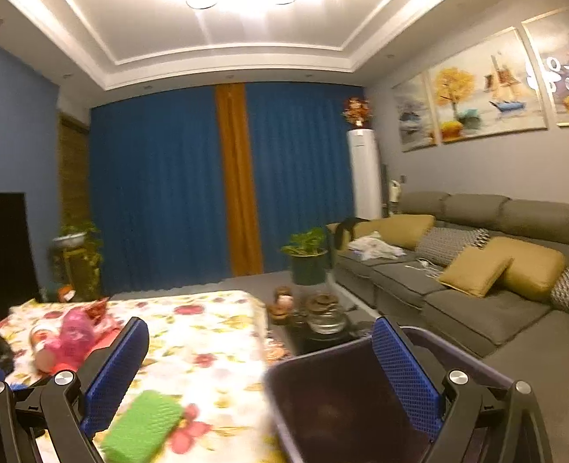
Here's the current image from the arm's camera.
Does the grey sofa at [486, 316] appear deeper in the image than the point at [249, 224]? Write 1 for yes and 0 for no.
Answer: 0
is the dark grey bin at [354, 403] behind the low tea table at [309, 343] depth-wise
Write 1 for yes and 0 for no.
Answer: 0
Who's closer to the camera, the point at [383, 205] or the point at [389, 349]? Use a full sentence.
Answer: Of the point at [389, 349] and the point at [383, 205], the one nearer the lens is the point at [389, 349].
